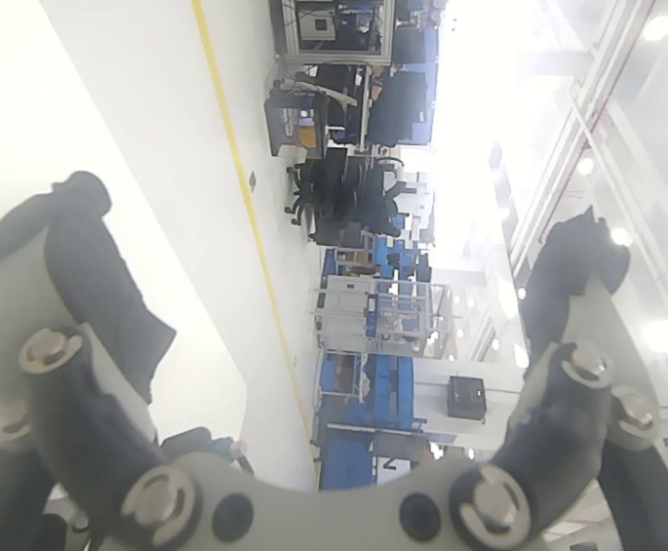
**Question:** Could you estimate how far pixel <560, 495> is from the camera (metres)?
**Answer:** about 0.076m

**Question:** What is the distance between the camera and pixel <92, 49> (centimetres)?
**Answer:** about 124.8cm

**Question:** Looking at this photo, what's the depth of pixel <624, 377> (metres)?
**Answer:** about 0.091m

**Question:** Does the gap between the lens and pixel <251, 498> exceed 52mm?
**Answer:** yes

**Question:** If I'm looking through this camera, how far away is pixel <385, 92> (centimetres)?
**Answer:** about 347.6cm

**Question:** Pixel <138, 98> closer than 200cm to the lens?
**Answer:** yes

